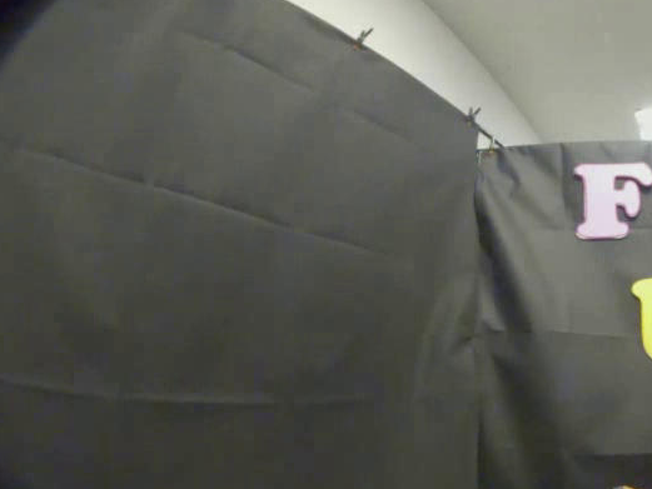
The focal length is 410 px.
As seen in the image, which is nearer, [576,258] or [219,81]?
[219,81]

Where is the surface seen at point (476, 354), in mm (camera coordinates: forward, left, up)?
(1126, -449, -388)

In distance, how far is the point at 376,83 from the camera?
3.780ft

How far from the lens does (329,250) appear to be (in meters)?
0.934

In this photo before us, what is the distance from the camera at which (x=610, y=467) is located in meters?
0.740

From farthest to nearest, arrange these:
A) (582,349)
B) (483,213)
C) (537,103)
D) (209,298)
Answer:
(537,103), (483,213), (582,349), (209,298)

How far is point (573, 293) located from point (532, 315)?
0.516ft

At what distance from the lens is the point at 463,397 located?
1040mm

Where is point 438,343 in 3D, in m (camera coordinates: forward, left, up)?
(1.065, -0.308, -0.317)

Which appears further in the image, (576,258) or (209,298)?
(576,258)

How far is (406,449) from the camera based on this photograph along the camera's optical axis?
2.892 ft

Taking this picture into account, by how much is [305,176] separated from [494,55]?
2.200m

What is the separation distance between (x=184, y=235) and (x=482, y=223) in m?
0.987

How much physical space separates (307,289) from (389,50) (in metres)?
1.424

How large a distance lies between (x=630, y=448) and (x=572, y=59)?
264.5cm

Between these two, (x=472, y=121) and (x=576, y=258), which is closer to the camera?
(x=576, y=258)

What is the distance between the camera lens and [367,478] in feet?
2.628

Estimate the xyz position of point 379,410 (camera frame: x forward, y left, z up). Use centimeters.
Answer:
(88.4, -10.2, -44.5)

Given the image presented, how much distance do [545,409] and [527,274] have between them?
19.45 inches

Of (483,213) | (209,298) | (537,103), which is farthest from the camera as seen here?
(537,103)

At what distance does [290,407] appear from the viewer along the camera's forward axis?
0.773 m

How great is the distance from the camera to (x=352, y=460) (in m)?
0.803

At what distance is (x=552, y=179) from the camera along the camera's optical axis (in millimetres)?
1246
